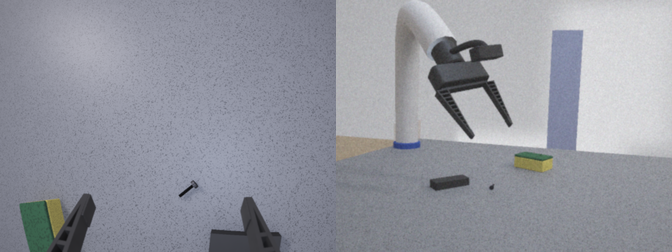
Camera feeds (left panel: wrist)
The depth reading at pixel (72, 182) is 28.9 cm.
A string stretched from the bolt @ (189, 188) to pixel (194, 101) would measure 9.9 cm.
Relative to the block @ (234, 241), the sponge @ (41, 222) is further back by 4.2 cm.
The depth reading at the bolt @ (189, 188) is 24.3 cm.
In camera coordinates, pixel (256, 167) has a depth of 23.4 cm.
